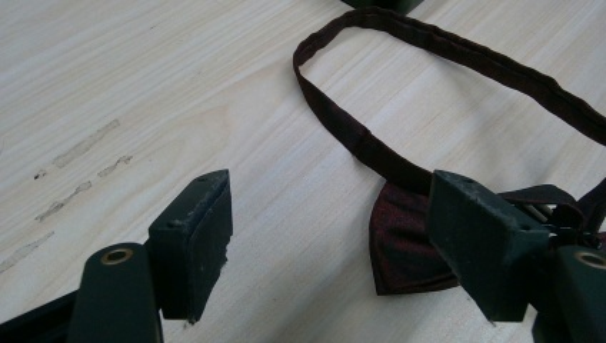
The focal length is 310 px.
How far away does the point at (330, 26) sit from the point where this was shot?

It's 19.6 cm away.

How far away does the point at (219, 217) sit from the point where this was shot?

It's 8.7 cm away.

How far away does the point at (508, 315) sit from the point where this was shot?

It's 7.0 cm away.

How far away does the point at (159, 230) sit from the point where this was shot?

It's 6.7 cm away.

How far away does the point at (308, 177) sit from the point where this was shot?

It's 15.4 cm away.

